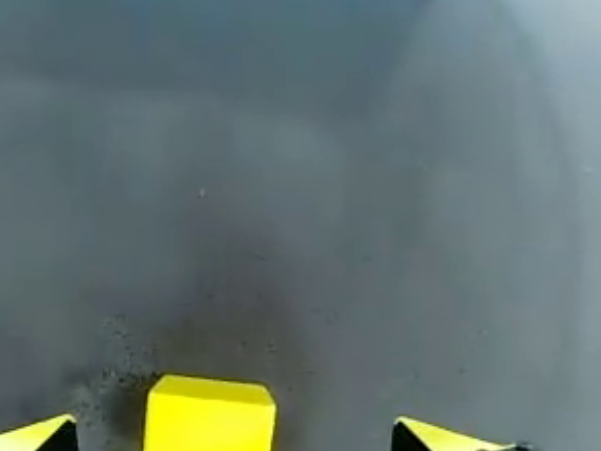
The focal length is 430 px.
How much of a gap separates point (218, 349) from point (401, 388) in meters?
0.060

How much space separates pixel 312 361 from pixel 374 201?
0.182 ft

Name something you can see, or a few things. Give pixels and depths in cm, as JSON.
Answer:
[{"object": "yellow cube", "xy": [208, 447], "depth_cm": 8.7}]

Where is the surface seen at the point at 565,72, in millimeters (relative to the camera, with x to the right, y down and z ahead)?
(140, -81, 184)

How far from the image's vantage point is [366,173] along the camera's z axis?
0.475 feet

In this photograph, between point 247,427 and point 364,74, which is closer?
point 247,427

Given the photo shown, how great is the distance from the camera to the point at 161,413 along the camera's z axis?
8.7 centimetres

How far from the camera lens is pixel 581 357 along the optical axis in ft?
0.490

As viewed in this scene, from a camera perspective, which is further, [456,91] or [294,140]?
[456,91]

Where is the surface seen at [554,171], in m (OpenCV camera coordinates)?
(0.112, -0.026, 0.165)

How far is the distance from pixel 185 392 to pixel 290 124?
9.2 centimetres

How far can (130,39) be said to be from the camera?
0.140 meters

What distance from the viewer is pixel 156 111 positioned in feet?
0.444

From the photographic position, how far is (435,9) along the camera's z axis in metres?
0.173

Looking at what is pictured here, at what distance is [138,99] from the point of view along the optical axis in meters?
0.135

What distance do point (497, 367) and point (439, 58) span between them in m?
0.122

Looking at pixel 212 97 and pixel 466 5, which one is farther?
pixel 466 5

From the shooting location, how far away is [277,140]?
0.463 feet
